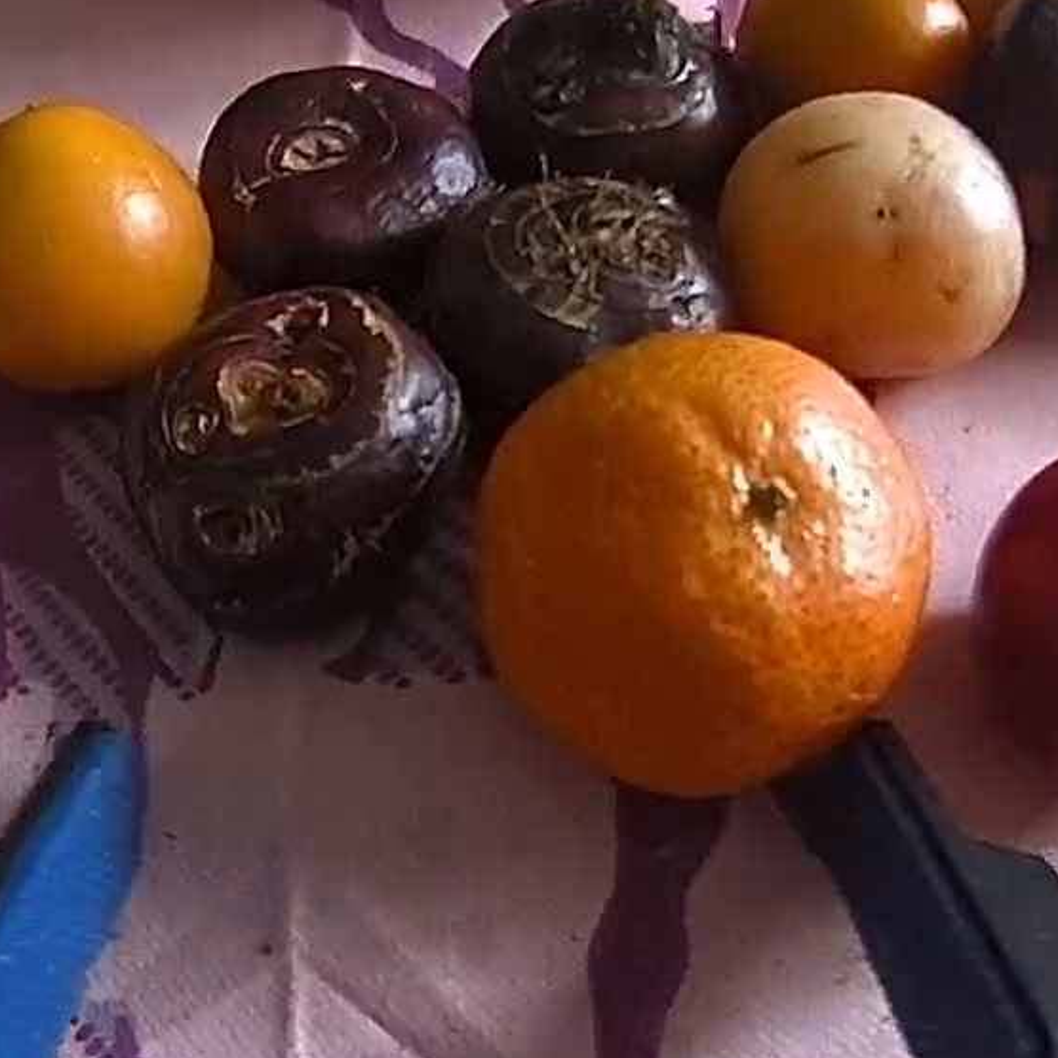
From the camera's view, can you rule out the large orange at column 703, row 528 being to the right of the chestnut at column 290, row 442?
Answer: no
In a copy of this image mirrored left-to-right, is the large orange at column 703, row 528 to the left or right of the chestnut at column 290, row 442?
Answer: left
